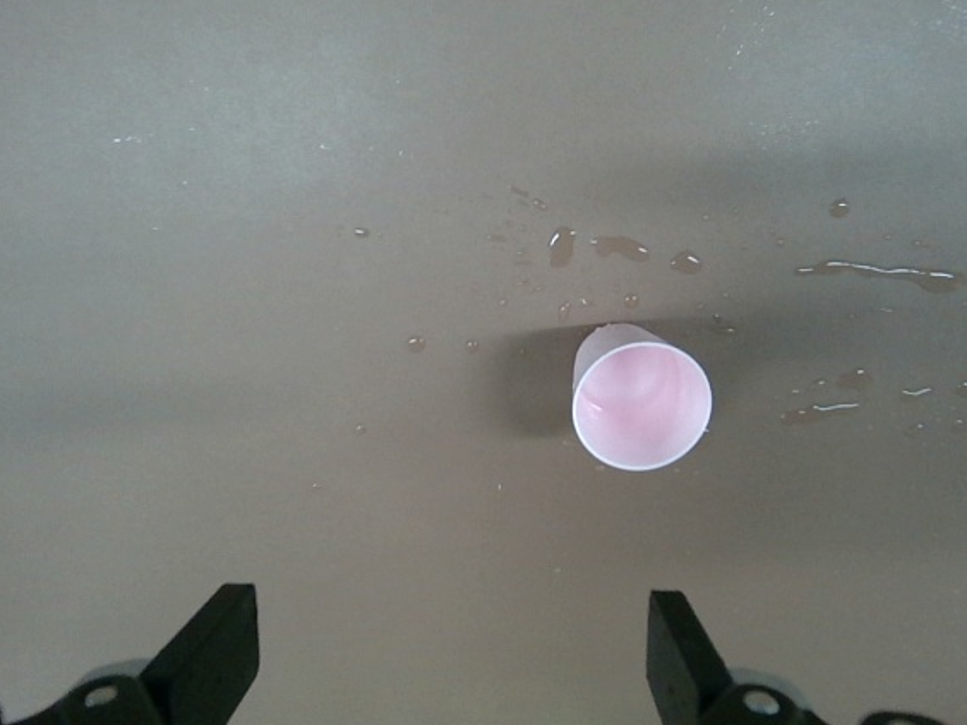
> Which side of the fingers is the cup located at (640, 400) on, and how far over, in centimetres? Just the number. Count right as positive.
+11
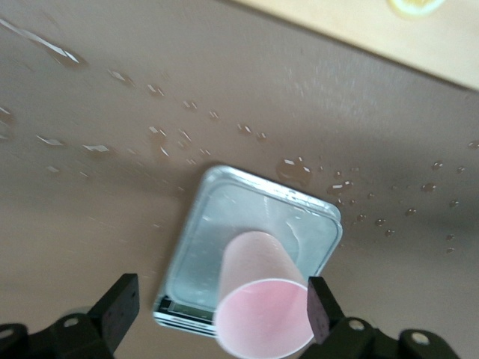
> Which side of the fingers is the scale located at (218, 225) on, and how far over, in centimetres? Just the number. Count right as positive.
-1
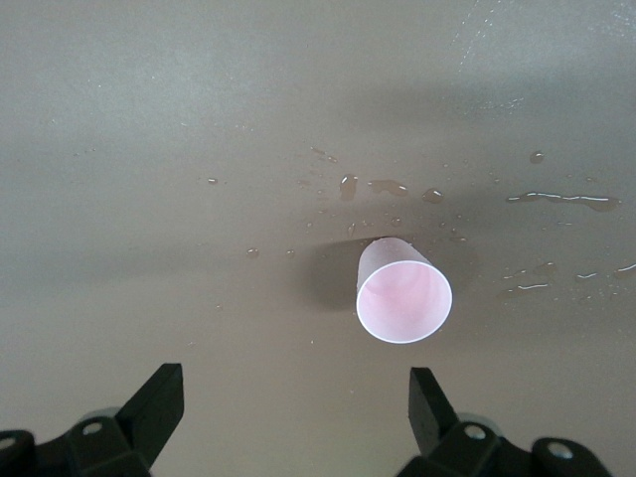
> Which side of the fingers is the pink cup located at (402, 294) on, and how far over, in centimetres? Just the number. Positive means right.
+9
